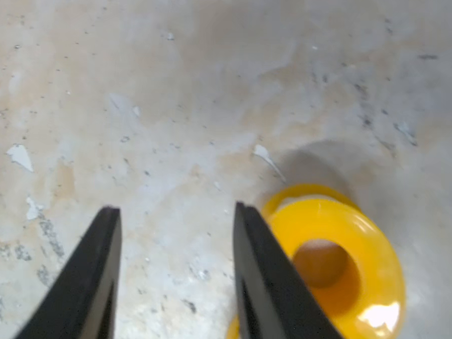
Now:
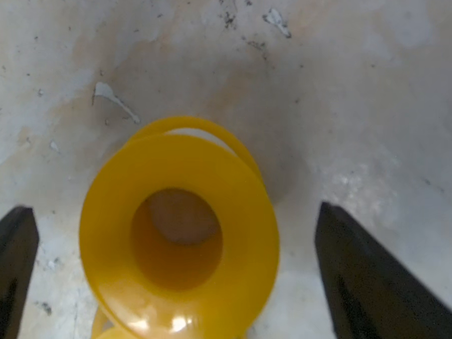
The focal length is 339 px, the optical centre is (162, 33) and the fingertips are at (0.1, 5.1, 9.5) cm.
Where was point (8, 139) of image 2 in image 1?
[182, 170]
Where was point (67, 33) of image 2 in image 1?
[239, 103]
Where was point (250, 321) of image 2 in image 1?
out of view
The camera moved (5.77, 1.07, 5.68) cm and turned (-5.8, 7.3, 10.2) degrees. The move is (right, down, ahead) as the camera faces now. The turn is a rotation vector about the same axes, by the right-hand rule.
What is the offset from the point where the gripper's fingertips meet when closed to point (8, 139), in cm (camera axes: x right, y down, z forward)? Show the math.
Match in image 1: (182, 170)
Lens distortion: small
Corrected for the turn = (182, 170) rotated by (5.8, -7.3, -10.2) degrees = (159, 130)
Parallax in x = 159 − 8 = 151 px
Pixels from centre = 159 − 162 = -3 px
Depth = (focal length × move right − pixels from centre × move ahead) ÷ parallax = (339 × 5.77 − (-3) × 5.68) ÷ 151 = (1956.03 − (-17.04)) ÷ 151 = 1973.07 ÷ 151 = 13.1 cm
Right of the camera ≈ -6.0 cm
Down from the camera ≈ 3.8 cm
From the fingertips = (right, down, depth) − fingertips = (-6.0, 3.8, 13.1) − (0.1, 5.1, 9.5) = (-6.1, -1.3, 3.6) cm
Between the fingers? no
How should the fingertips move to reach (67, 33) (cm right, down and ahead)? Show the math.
Match in image 1: (239, 103)
Lens distortion: small
Corrected for the turn = (239, 103) rotated by (5.8, -7.3, -10.2) degrees = (202, 56)
Parallax in x = 202 − 67 = 135 px
Pixels from centre = 202 − 162 = 40 px
Depth = (focal length × move right − pixels from centre × move ahead) ÷ parallax = (339 × 5.77 − 40 × 5.68) ÷ 135 = (1956.03 − 227.2) ÷ 135 = 1728.83 ÷ 135 = 12.8 cm
Right of the camera = (x − centre x) × depth ÷ focal length = (67 − 162) × 12.8 ÷ 339 = -3.6 cm
Down from the camera = (y − centre y) × depth ÷ focal length = (33 − 33) × 12.8 ÷ 339 = 0.0 cm
From the fingertips = (right, down, depth) − fingertips = (-3.6, 0.0, 12.8) − (0.1, 5.1, 9.5) = (-3.7, -5.1, 3.3) cm
Between the fingers? no
